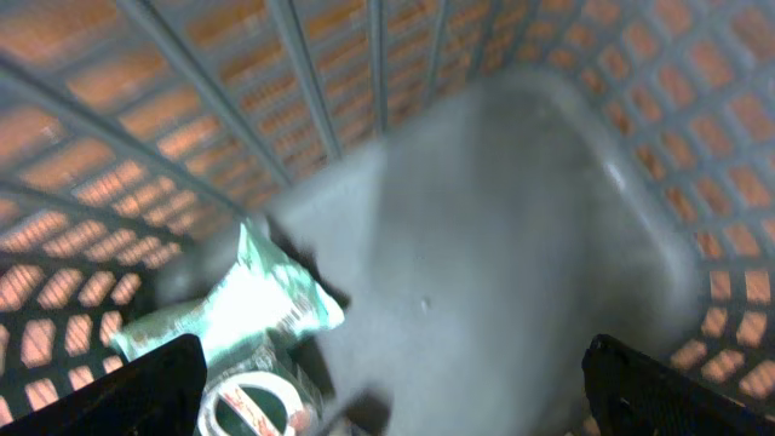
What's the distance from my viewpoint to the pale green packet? 228 mm
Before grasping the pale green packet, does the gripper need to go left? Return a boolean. true
